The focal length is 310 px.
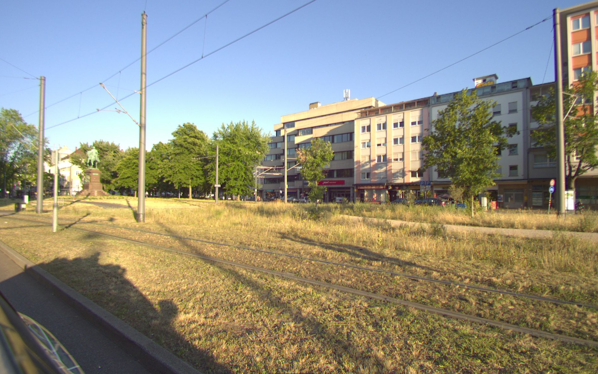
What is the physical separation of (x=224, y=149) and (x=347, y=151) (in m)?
26.7

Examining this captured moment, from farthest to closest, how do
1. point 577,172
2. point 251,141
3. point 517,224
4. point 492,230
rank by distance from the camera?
point 251,141
point 577,172
point 517,224
point 492,230

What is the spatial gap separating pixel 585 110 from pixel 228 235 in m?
42.8

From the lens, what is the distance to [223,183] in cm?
6005

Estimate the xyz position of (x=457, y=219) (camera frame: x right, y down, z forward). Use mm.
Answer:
(8732, 1734, 16604)

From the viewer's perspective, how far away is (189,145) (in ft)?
209

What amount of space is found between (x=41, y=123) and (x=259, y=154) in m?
41.6

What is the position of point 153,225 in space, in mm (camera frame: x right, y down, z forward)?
(-7142, 1961, 15761)

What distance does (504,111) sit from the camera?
4506cm

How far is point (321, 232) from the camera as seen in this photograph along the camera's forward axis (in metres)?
12.5

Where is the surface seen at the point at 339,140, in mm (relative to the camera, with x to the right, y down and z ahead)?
(11381, -11162, 77886)

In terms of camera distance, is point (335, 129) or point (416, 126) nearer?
point (416, 126)

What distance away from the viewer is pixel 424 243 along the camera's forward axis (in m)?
9.44

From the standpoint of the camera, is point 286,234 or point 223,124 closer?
point 286,234

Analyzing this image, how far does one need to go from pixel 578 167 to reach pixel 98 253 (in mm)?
45315

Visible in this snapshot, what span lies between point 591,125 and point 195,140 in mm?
60444

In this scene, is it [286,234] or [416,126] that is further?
[416,126]

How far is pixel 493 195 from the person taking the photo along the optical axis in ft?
148

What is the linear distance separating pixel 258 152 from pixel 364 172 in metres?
21.4

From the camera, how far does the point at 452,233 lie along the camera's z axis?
449 inches

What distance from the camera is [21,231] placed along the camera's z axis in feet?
42.3

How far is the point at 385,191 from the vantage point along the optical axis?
2244 inches

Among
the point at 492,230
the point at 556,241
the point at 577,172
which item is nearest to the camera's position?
the point at 556,241
